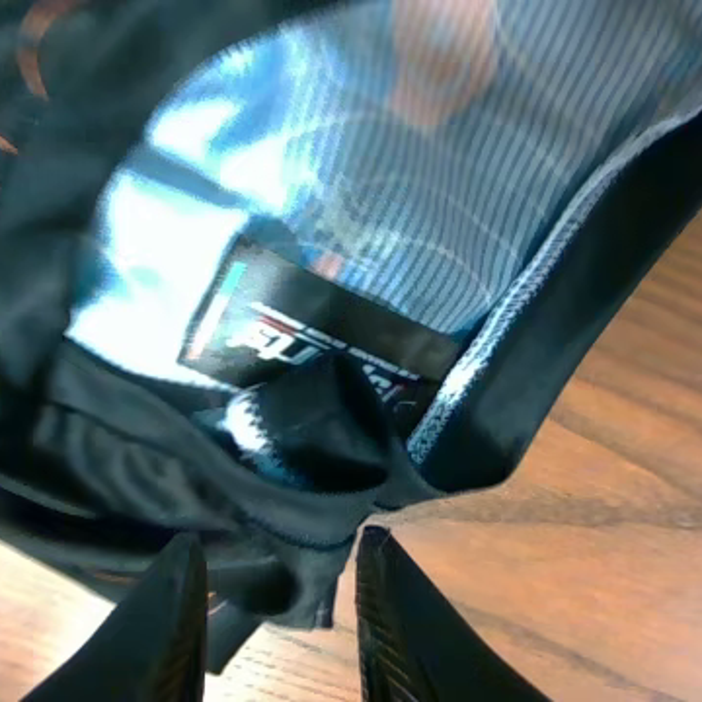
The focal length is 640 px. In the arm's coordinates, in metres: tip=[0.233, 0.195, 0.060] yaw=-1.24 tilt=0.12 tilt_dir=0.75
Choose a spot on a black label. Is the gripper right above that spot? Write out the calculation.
Black label: pixel (279, 318)
Where the gripper would land: (285, 469)
Offset right in the picture ≈ -0.002 m
Offset up in the picture ≈ 0.029 m
Picture right, in the arm's axes = (cos(yaw), sin(yaw)) = (cos(-1.24), sin(-1.24)) = (0.325, -0.946)
Picture up, in the arm's axes = (-sin(yaw), cos(yaw)) = (0.946, 0.325)
Move = offset right × picture right + offset up × picture up = -0.002 × (0.325, -0.946) + 0.029 × (0.946, 0.325) = (0.027, 0.011) m
New position = tip + move = (0.233, 0.195) + (0.027, 0.011) = (0.260, 0.206) m
Length of the move = √(0.027² + 0.011²) = 0.029 m
Lined up (within 0.02 m)? 0.029 ≥ 0.02, so no
